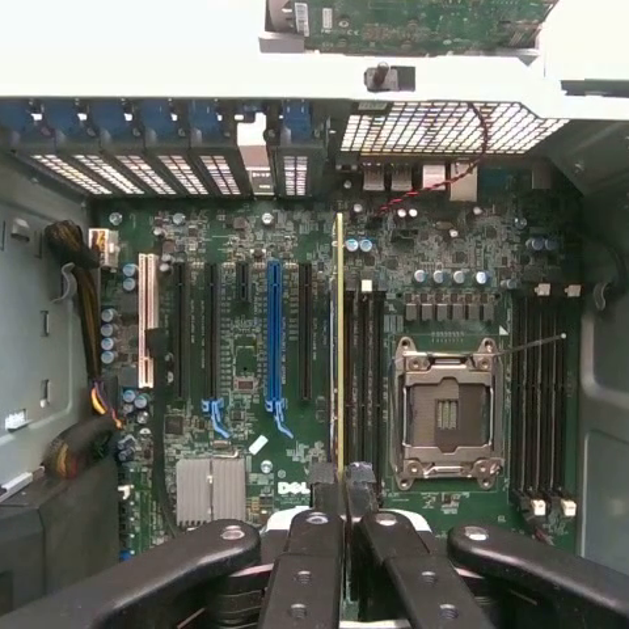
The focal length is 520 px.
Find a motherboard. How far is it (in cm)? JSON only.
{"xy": [269, 385], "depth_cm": 33.8}
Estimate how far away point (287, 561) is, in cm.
9.0
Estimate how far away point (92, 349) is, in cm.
33.2
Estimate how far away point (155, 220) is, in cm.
34.0
